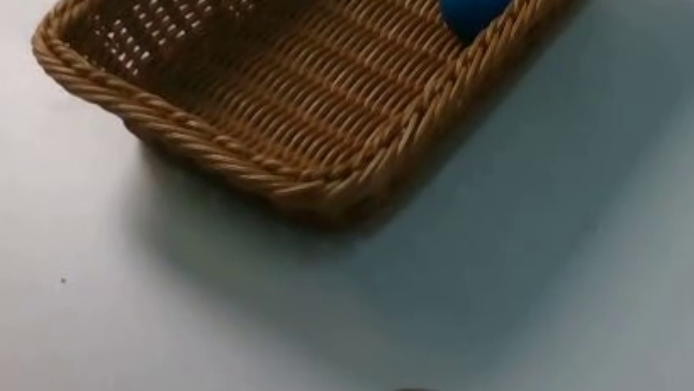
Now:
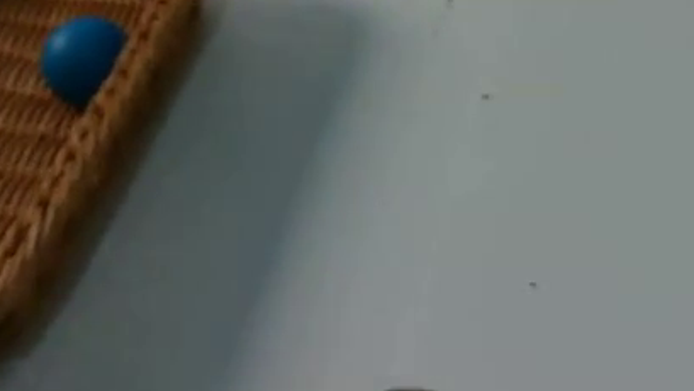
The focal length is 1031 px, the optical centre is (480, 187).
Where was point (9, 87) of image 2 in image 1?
[406, 5]
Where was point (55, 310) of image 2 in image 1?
[396, 207]
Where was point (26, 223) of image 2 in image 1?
[403, 123]
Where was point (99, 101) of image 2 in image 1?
[486, 35]
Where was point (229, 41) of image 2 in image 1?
[602, 13]
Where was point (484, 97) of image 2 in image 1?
out of view
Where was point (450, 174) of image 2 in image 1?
out of view
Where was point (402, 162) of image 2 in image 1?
out of view
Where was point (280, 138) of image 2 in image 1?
[626, 113]
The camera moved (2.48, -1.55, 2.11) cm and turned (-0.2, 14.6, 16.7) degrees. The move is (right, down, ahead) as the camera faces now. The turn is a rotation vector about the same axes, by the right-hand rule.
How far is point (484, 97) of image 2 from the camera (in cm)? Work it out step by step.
In image 1: out of view, so can't triangulate
Depth ≈ 53.3 cm
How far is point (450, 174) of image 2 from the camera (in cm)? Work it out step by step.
In image 1: out of view, so can't triangulate
Depth ≈ 50.0 cm
